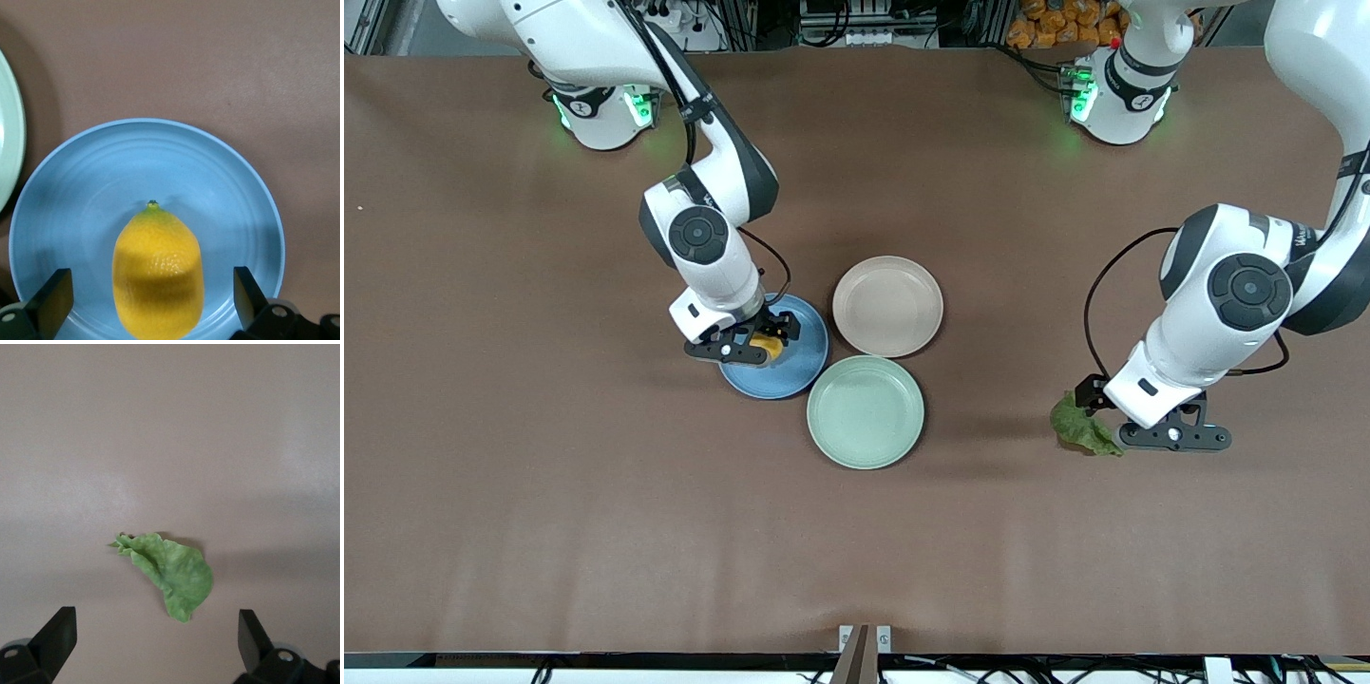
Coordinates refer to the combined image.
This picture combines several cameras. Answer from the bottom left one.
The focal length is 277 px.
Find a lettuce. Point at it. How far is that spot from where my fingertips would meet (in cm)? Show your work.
Where the fingertips would meet: pixel (158, 622), depth ~ 16.4 cm
Lettuce: pixel (170, 571), depth ~ 31.8 cm
Forward = object depth - fingertip depth = 31.8 - 16.4 = 15.4 cm
Right of the fingertips ~ 0.5 cm
Down from the fingertips ~ -0.1 cm
Distance = sqrt(forward**2 + right**2 + down**2) = sqrt(15.4**2 + 0.5**2 + (-0.1)**2) = 15.4 cm
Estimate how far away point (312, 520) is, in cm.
33.6
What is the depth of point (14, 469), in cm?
35.6
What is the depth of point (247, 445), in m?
0.336
